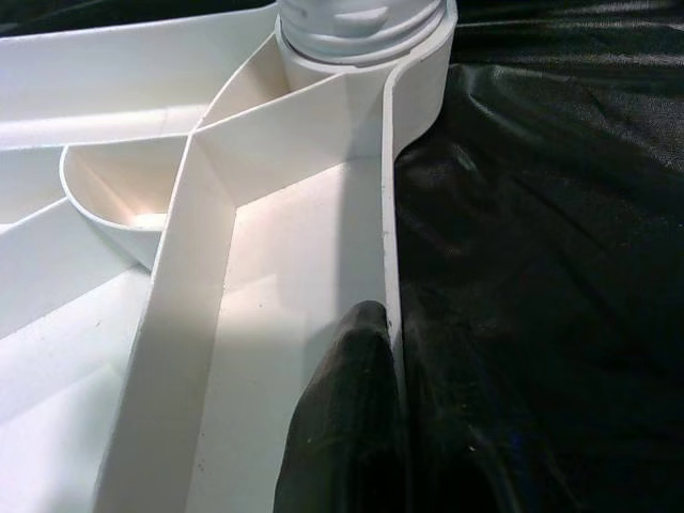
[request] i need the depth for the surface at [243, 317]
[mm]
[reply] approx. 142 millimetres
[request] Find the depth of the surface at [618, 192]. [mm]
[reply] approx. 147 millimetres
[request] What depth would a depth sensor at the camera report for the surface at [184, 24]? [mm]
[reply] approx. 207 millimetres
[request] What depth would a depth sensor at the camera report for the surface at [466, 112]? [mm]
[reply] approx. 176 millimetres
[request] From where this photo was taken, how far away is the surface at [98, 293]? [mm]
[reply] approx. 168 millimetres
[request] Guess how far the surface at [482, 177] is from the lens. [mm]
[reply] approx. 159 millimetres
